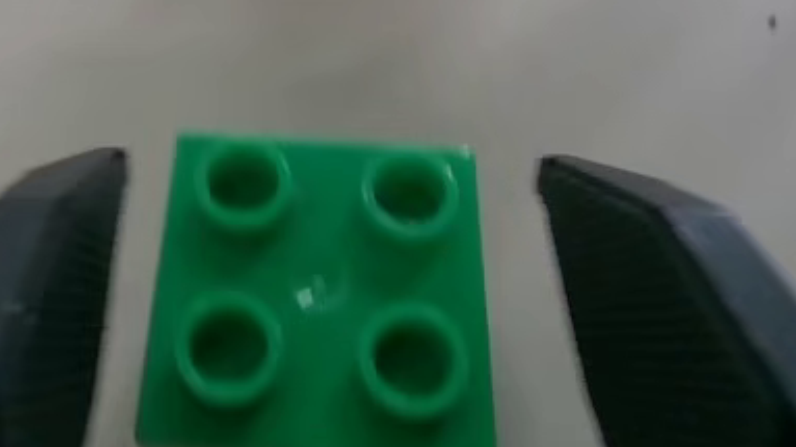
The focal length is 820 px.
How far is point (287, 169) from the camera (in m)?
0.088
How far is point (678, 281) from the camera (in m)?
0.071
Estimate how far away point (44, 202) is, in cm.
7.8
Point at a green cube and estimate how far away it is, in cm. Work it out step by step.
Position in the image: (319, 312)
Edges: (152, 316), (488, 335)
Apparent size = √((488 - 152)² + (335 - 316)²) = 337 px
Real size ≈ 3.4 cm
Distance = focal length · real size / apparent size = 820 · 3.4 / 337 = 8.3 cm
